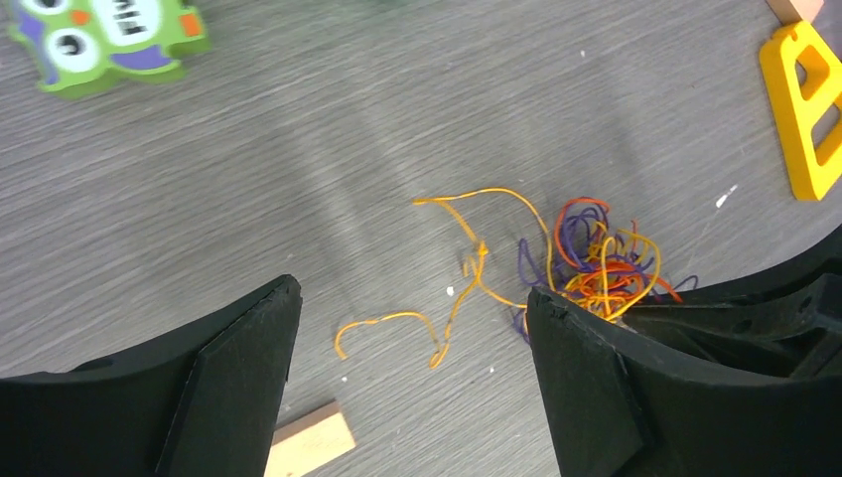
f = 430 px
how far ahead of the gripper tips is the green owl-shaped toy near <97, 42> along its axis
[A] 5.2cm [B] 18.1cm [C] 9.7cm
[C]

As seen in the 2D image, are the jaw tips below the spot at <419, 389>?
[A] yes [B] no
[B]

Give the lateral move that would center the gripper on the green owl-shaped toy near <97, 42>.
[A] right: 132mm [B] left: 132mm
[B]

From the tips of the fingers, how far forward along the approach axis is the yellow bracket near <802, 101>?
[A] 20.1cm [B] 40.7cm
[A]

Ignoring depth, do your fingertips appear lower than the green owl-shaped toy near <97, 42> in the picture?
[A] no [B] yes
[B]

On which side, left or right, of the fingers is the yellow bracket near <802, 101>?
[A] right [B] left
[A]

